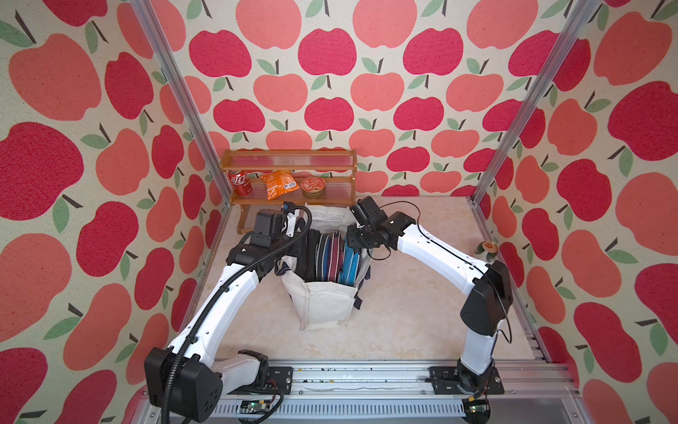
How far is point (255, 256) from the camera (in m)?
0.54
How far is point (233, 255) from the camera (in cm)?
53.4
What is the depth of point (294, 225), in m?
0.70
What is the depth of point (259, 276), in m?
0.54
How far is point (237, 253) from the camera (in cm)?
53.9
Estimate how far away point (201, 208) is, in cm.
103.6
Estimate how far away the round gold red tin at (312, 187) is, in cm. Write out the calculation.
Endpoints: (299, 187), (325, 187)
True size ≈ 10.0 cm
Apparent size = 325 − 299 = 26 px
Focal length ≈ 260 px
Depth = focal length × true size ÷ apparent size = 260 × 10.0 ÷ 26 = 100.0 cm
